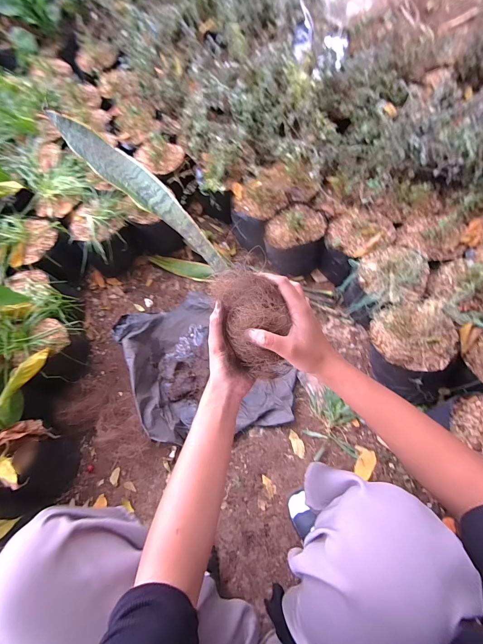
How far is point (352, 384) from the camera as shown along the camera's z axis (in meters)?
0.348

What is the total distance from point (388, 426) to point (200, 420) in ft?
0.692

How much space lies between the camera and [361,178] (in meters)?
0.766

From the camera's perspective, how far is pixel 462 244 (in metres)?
0.693

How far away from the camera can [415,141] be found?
704mm

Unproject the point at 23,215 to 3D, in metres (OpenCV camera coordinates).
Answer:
(-0.608, -0.299, 0.825)

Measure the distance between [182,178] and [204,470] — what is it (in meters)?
0.722

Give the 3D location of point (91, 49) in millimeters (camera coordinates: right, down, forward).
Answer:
(-537, -975, 1036)

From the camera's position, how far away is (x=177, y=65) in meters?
0.859

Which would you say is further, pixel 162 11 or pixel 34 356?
pixel 162 11

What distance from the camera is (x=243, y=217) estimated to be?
82.3 cm

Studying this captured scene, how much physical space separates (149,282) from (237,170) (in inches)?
16.65

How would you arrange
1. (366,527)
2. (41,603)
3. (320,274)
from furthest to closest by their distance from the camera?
(320,274), (41,603), (366,527)

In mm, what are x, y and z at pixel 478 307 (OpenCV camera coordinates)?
(473, -31, 611)

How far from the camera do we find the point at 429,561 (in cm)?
23.0

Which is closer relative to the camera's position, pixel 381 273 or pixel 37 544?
pixel 37 544

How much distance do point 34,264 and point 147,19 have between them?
2.818 feet

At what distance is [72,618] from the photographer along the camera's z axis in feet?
1.007

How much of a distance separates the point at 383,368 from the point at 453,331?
145mm

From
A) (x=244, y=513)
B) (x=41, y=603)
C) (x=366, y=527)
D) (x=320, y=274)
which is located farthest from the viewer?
(x=320, y=274)

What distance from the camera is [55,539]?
31.9 centimetres

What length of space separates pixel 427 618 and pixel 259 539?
48.2 centimetres

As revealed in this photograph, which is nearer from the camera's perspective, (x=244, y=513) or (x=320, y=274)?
(x=244, y=513)
